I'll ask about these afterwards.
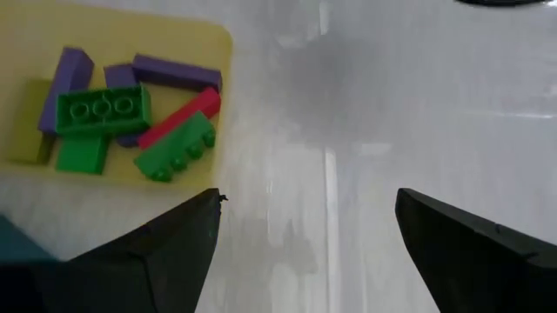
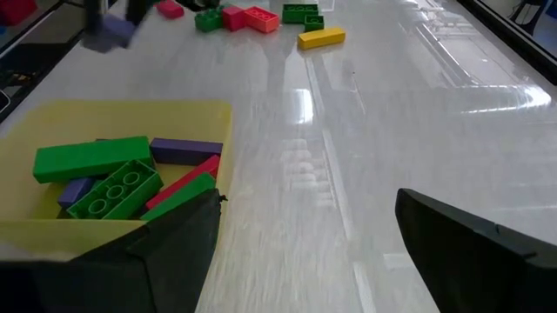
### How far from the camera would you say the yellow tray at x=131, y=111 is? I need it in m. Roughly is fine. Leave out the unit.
0.27

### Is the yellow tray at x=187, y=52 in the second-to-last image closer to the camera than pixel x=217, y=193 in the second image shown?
No

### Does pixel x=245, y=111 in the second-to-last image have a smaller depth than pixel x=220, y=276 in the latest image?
No

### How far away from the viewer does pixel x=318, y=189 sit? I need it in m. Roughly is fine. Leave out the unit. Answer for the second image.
0.29

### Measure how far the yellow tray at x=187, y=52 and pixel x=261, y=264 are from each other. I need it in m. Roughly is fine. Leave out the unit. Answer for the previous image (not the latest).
0.21

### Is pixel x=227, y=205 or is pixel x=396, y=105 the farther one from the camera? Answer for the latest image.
pixel x=396, y=105

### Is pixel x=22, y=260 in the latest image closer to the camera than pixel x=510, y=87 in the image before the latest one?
Yes

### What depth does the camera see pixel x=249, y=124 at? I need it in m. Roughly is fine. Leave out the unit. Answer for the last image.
0.35

